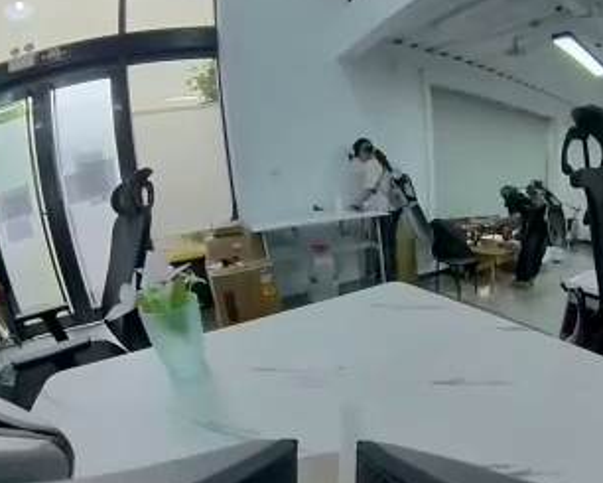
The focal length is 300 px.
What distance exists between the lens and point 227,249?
7.936 feet

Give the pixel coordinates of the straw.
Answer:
[347,470]

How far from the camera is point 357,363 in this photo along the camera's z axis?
1.177ft

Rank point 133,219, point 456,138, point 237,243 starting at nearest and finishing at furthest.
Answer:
point 133,219 < point 237,243 < point 456,138

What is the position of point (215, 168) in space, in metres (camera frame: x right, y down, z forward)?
(-0.851, -0.736, 2.962)

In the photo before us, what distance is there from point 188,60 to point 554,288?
4.556m

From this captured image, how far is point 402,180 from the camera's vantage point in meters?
2.861

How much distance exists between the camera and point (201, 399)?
1.046 feet

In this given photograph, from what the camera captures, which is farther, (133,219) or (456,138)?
(456,138)

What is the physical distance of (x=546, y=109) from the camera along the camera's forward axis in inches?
156.48

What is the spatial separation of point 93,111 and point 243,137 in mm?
1491

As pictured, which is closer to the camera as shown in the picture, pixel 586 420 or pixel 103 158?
pixel 586 420

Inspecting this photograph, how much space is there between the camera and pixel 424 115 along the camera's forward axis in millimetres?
3323

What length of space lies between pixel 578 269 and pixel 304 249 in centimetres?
369.8

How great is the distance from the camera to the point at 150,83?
268.1 centimetres

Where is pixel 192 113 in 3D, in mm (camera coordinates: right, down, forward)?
(-1071, -1276, 2841)

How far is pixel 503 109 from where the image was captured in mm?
3711

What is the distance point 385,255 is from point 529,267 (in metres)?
1.694
